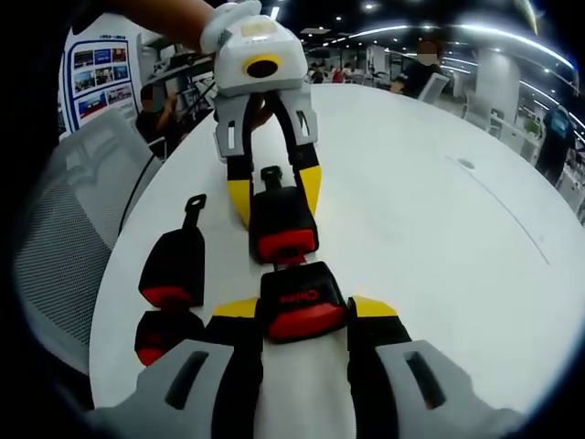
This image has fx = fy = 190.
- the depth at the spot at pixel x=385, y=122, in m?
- 0.442 m.
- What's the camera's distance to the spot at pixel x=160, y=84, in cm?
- 158.4 cm.
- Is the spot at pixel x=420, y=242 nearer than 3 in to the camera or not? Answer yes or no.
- No.
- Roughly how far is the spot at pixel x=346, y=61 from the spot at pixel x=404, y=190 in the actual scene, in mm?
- 6043 mm.
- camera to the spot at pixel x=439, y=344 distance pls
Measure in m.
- 0.083 m.
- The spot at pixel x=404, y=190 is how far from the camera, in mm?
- 211 mm.
